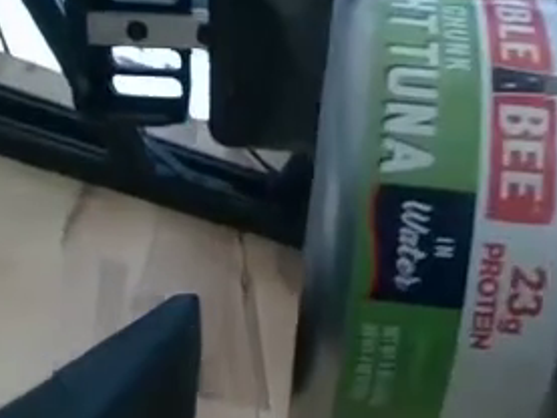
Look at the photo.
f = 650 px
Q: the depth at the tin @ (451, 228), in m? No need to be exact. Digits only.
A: 0.07
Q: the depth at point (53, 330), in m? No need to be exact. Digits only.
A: 0.34
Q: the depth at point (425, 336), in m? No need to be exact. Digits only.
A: 0.07
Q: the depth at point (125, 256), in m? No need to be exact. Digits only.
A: 0.43
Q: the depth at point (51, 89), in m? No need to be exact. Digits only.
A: 0.58
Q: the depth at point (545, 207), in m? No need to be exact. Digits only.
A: 0.07
